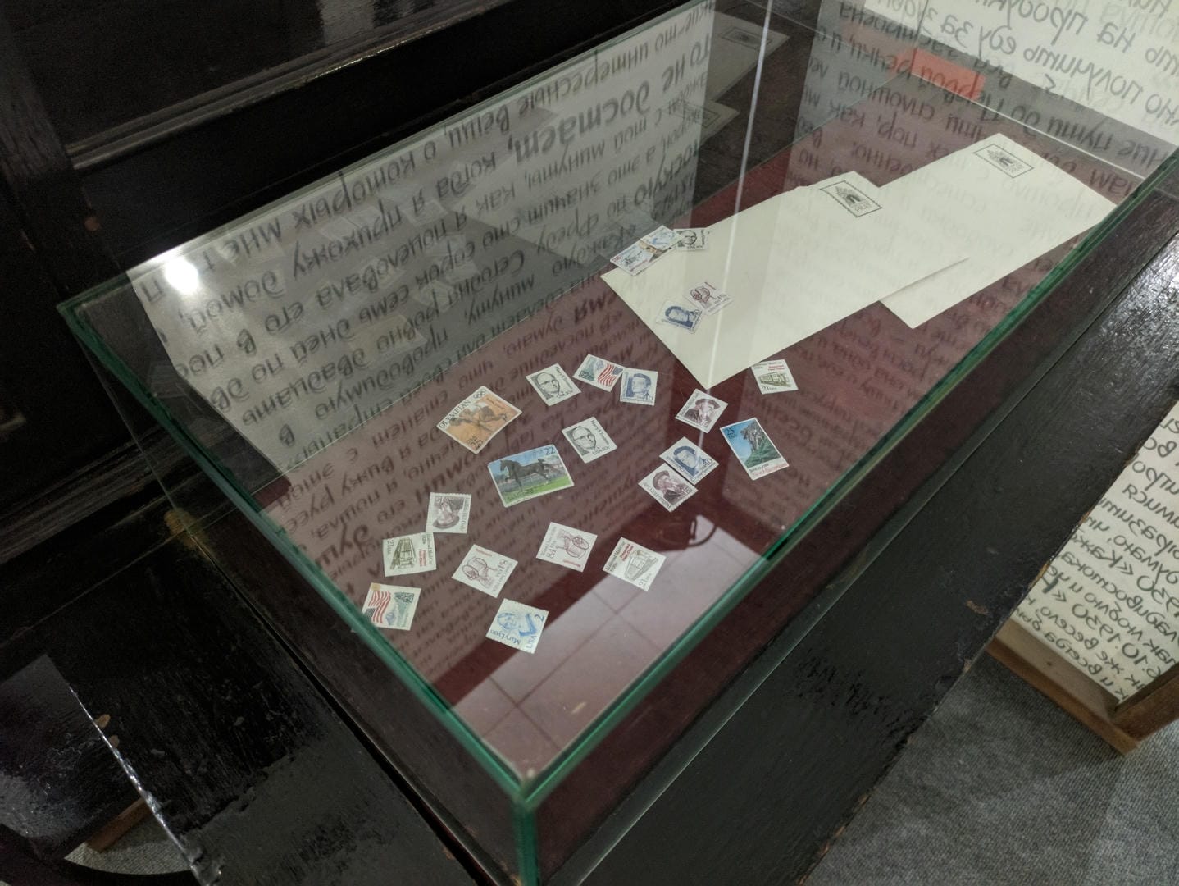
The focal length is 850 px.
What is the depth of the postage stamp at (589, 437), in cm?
48.3
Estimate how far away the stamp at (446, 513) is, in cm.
45.0
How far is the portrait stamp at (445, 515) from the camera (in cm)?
45.0
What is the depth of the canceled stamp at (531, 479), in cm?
47.8
